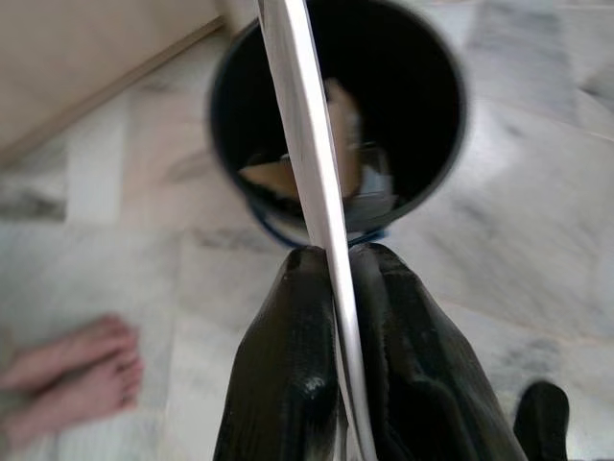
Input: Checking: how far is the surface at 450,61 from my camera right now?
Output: In this image, the depth of the surface at 450,61 is roughly 418mm.
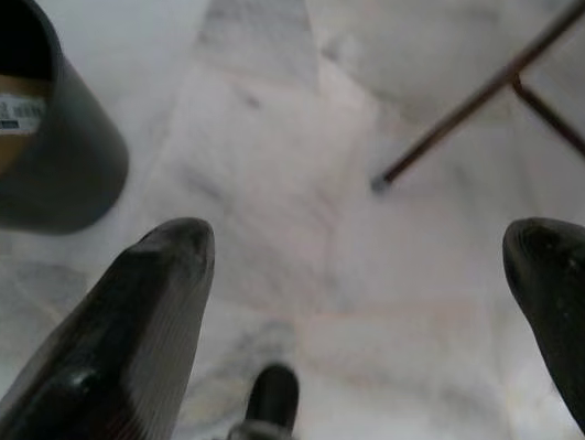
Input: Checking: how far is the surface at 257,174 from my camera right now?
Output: In this image, the depth of the surface at 257,174 is roughly 708mm.
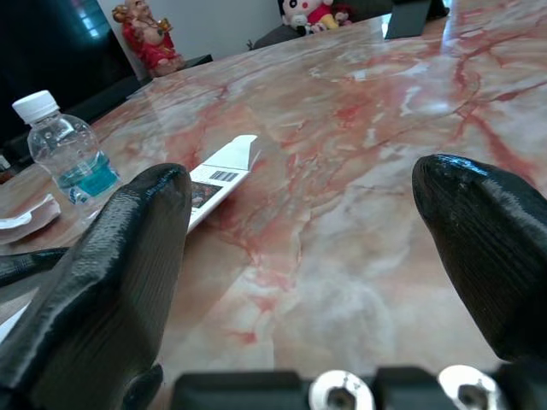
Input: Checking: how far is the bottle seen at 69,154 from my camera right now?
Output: In this image, the depth of the bottle seen at 69,154 is roughly 303mm.
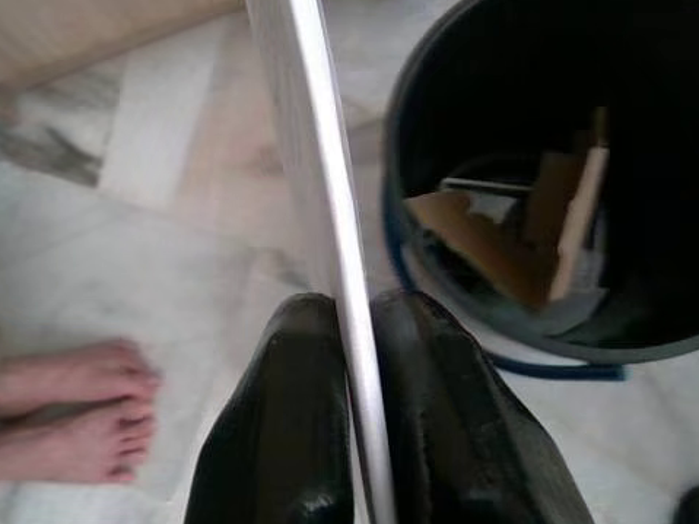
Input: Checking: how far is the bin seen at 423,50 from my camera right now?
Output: In this image, the depth of the bin seen at 423,50 is roughly 430mm.
